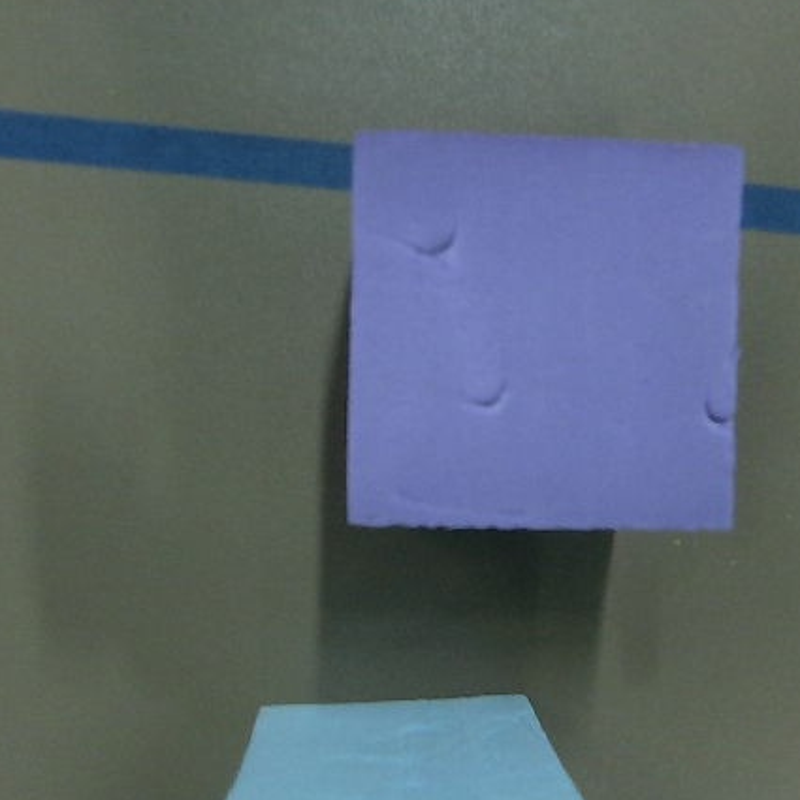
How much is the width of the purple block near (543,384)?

That'd be about 7.0 cm.

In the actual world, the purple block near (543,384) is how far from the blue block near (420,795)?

That's roughly 7.9 cm.

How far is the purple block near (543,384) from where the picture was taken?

Roughly 16.0 cm.

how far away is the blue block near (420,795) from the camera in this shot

I'd estimate 15.9 cm.

